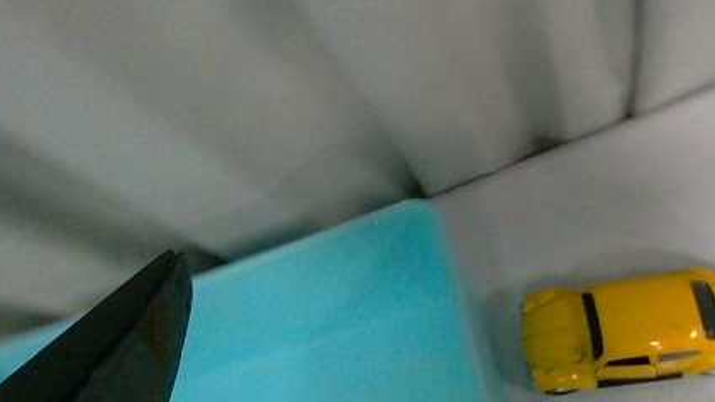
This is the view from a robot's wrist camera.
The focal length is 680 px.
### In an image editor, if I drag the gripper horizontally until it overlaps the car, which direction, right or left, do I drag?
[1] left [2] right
[2] right

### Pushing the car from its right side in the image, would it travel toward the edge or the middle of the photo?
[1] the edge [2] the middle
[2] the middle

